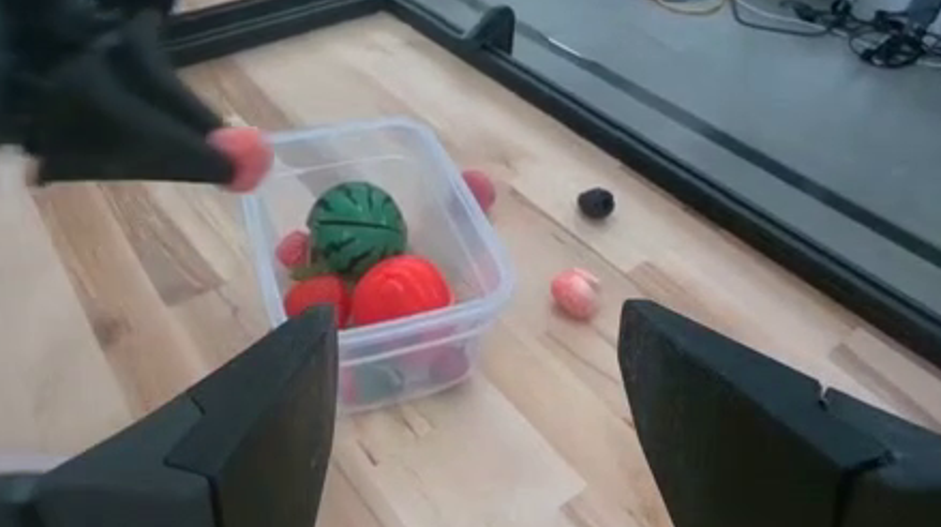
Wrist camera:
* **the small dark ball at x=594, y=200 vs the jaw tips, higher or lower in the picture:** Higher.
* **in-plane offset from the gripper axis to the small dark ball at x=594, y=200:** Right by 4.8 in; down by 4.7 in.
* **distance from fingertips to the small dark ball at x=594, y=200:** 16.4 in.
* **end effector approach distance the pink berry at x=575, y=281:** 11.4 in.
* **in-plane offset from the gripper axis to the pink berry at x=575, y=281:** Right by 3.5 in; down by 5.5 in.
